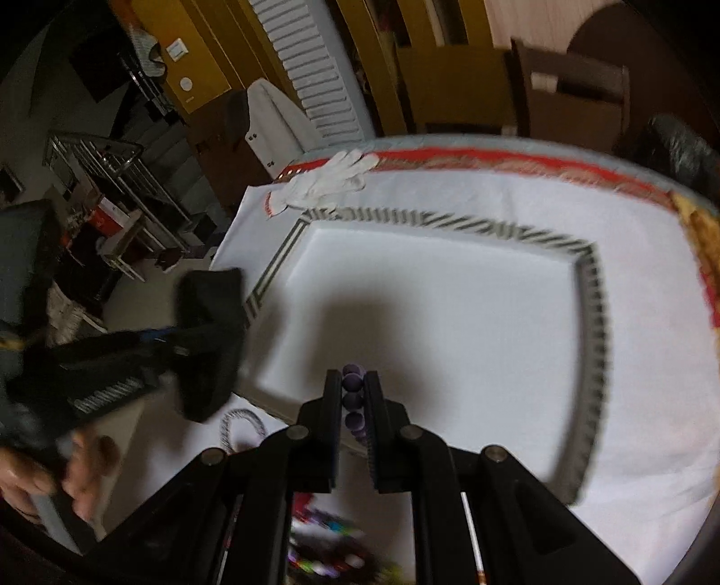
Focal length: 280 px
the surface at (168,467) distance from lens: 24 centimetres.
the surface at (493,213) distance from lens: 28 centimetres.
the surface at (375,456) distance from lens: 7 centimetres.
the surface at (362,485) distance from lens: 18 centimetres.
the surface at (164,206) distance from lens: 182 centimetres.
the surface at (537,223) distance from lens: 25 centimetres.
